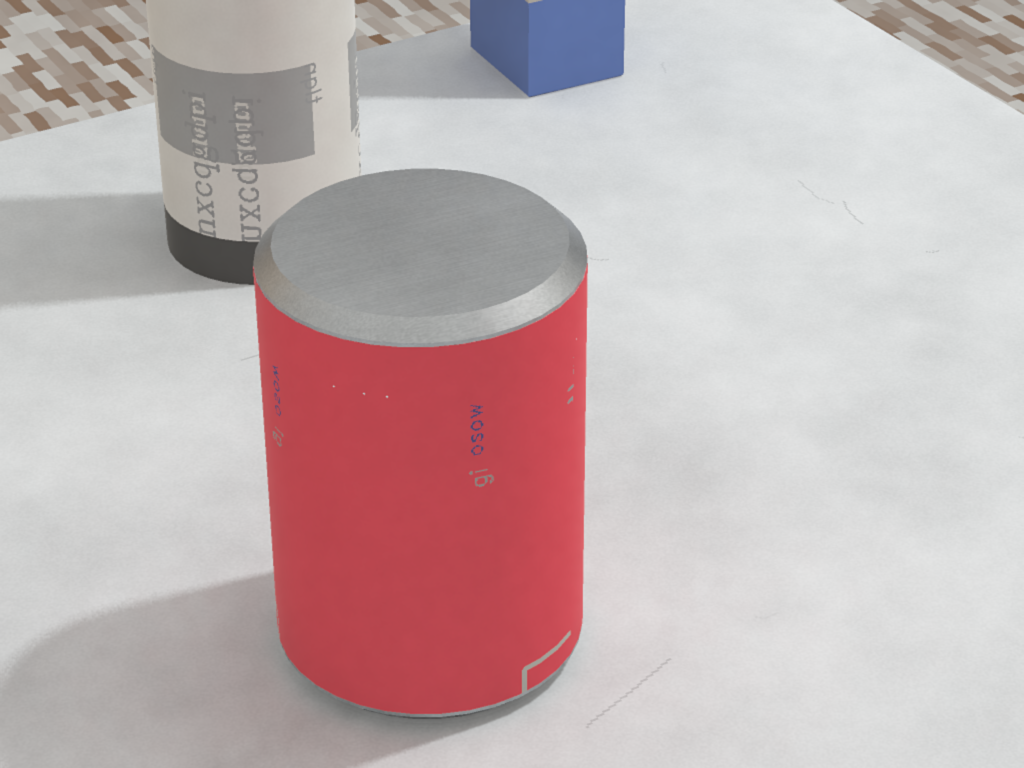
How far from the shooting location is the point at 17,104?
2.689 meters

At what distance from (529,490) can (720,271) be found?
8.59 inches

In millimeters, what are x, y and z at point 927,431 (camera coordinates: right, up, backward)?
(113, -13, -701)

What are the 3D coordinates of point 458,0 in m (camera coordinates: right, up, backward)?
(-0.060, 0.432, -2.903)

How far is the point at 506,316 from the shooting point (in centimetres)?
54.5

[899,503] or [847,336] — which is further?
[847,336]

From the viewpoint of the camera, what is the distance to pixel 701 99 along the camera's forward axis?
87.0cm

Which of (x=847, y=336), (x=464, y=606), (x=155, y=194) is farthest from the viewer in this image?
(x=155, y=194)

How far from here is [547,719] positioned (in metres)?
0.601

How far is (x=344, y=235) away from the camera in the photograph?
1.871ft

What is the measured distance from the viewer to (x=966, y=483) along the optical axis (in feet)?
2.232

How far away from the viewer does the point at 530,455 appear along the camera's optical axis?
567 mm

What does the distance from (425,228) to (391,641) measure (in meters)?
0.094

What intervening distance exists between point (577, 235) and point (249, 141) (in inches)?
7.59

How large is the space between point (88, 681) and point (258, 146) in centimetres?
19.2

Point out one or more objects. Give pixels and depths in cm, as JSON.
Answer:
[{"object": "can", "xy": [425, 438], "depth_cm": 55.3}]

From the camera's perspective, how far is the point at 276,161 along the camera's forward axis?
74.6 centimetres

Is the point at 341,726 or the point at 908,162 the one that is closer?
the point at 341,726
